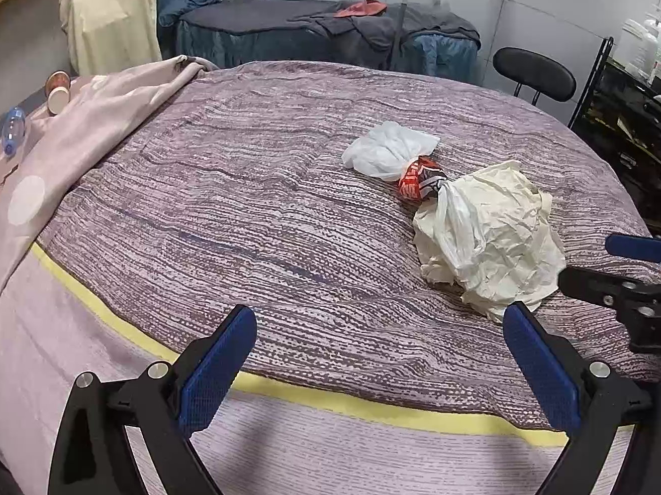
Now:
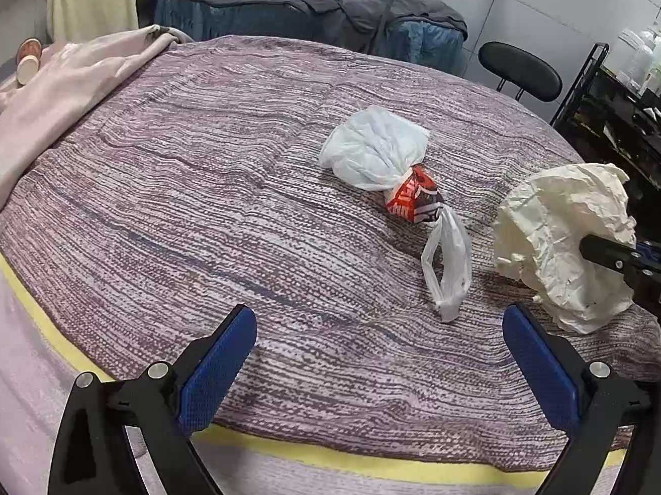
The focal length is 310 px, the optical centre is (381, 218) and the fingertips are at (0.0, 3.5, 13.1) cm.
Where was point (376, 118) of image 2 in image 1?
[392, 125]
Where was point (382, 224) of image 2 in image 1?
[403, 216]
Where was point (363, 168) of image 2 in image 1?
[376, 161]
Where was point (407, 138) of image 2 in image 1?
[416, 140]
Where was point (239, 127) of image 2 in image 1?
[272, 142]
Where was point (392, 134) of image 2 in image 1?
[403, 138]
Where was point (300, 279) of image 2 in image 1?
[332, 261]
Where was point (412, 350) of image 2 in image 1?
[433, 322]
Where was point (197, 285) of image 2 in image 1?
[243, 269]
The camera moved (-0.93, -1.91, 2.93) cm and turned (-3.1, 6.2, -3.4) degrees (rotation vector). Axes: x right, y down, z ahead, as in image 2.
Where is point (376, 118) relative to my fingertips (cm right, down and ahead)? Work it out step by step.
In image 1: (392, 125)
Lens distortion: too large to triangulate
Depth by eye ≈ 24.1 cm
Right of the camera ≈ -0.4 cm
Down from the camera ≈ -8.1 cm
Offset = (right, down, depth) - fingertips = (-0.4, -8.1, 24.1) - (0.0, 3.5, 13.1) = (-0.4, -11.6, 11.0) cm
Is that point where the fingertips would close? no
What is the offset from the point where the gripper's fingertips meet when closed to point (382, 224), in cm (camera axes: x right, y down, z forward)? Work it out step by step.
In image 1: (403, 216)
Lens distortion: small
With the camera's turn undone = (403, 216) rotated by (3.1, -6.2, 3.4) degrees = (370, 200)
Disparity in y = 200 - 224 = -24 px
Pixels from centre = 200 - 218 = -18 px
Depth = (focal length · move down - pixels from centre · move ahead) / disparity = (310 · (-1.91) - (-18) · 2.93) / (-24) = (-592.1 - (-52.74)) / (-24) = -539.36 / (-24) = 22.5 cm
Right of the camera = (x - centre x) · depth / focal length = (382 - 381) · 22.5 / 310 = 0.1 cm
Down from the camera = (y - centre y) · depth / focal length = (224 - 218) · 22.5 / 310 = 0.4 cm
Offset = (right, down, depth) - fingertips = (0.1, 0.4, 22.5) - (0.0, 3.5, 13.1) = (0.1, -3.1, 9.4) cm
Is that point where the fingertips would close? no
